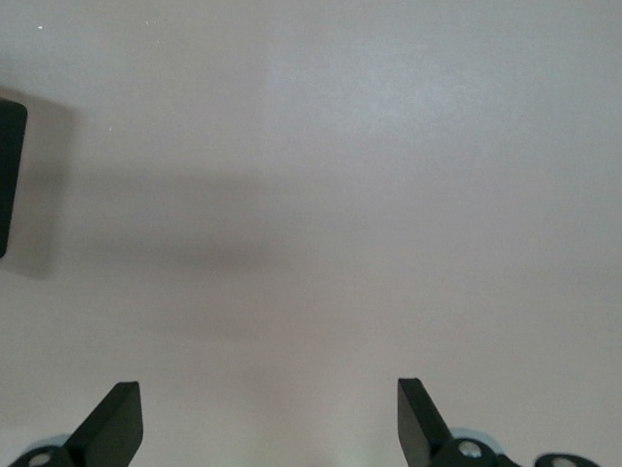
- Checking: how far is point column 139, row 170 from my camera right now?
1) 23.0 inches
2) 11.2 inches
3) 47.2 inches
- 1) 23.0 inches
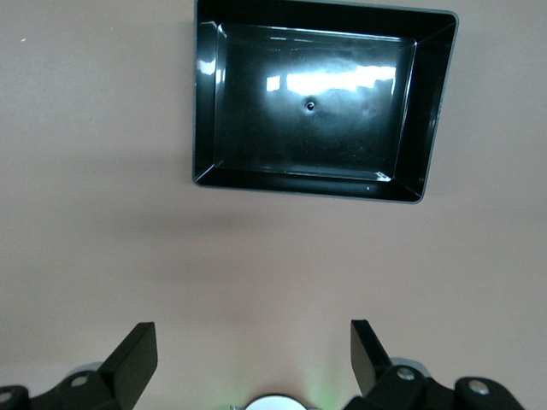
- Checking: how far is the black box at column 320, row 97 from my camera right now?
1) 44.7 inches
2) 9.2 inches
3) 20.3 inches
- 3) 20.3 inches
